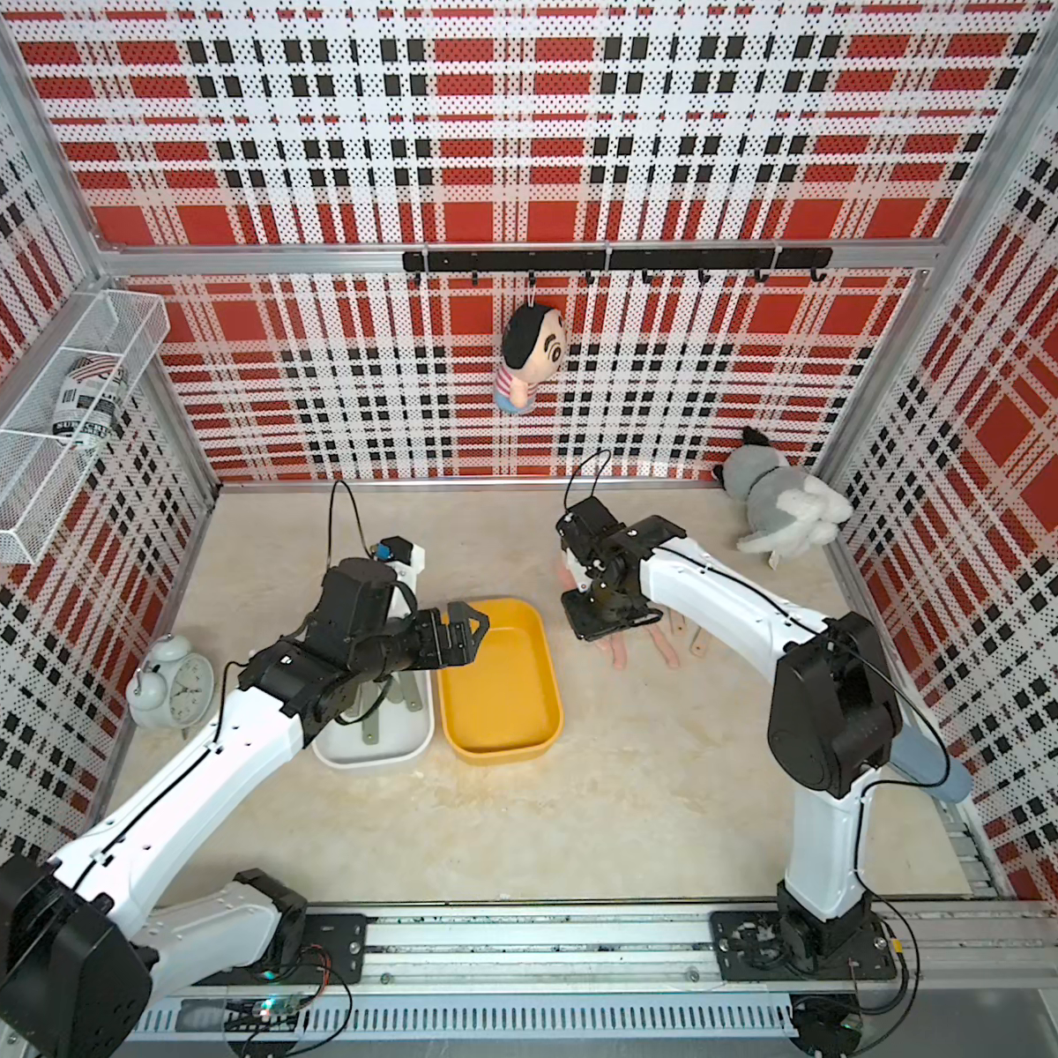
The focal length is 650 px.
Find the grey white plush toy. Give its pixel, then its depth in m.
(791, 511), 1.039 m
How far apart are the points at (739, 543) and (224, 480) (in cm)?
96.7
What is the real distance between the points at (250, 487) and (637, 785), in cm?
90.2
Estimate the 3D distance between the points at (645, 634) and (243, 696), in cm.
67.2
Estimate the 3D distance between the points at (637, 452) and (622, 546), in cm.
63.4
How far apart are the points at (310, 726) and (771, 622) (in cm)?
40.1
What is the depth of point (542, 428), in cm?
121.7
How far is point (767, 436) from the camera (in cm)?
118.5
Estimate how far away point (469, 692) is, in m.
0.956
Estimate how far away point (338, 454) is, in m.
1.243
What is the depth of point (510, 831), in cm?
84.4
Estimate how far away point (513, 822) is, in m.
0.849
